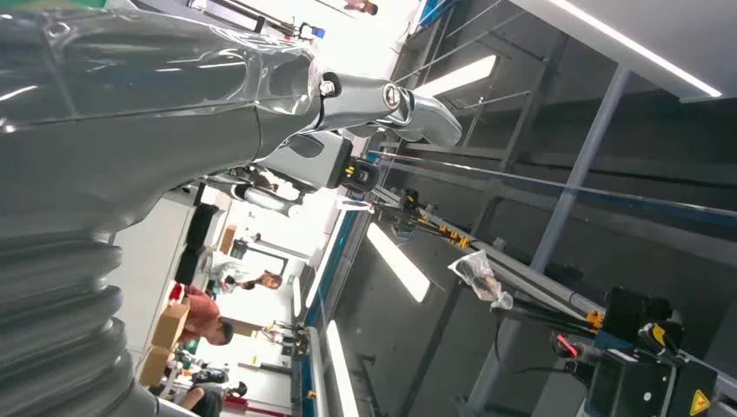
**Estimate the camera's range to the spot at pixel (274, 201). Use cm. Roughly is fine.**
roughly 162 centimetres

